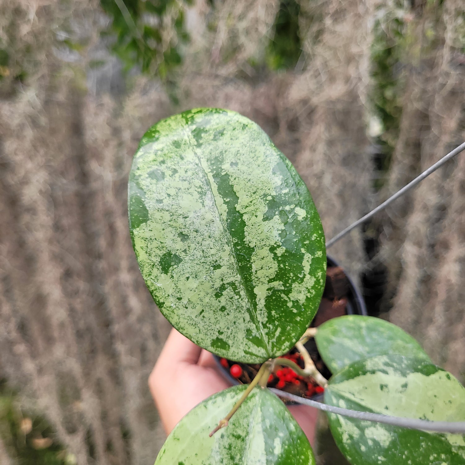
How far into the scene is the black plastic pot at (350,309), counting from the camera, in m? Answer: 0.255
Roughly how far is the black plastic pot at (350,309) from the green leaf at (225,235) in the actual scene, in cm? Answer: 13.0
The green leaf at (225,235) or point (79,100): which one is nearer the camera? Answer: green leaf at (225,235)
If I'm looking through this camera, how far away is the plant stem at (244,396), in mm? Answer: 160
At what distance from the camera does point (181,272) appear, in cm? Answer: 16.1
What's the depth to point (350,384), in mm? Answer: 176
